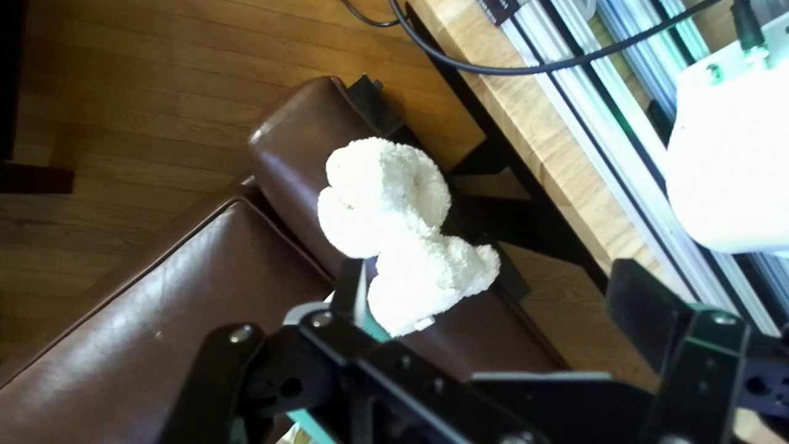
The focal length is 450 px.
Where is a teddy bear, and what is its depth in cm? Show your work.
Position in the image: (384, 201)
Edges: (350, 143), (449, 308)
Size in the image = sqrt((449 - 350)**2 + (308 - 143)**2) = 192 px
Physical size ~ 16.0 cm
Distance = focal length * physical size / size in the image = 450 * 16.0 / 192 = 37.5 cm
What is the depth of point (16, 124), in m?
0.940
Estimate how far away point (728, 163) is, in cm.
31.9
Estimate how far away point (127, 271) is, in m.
0.596
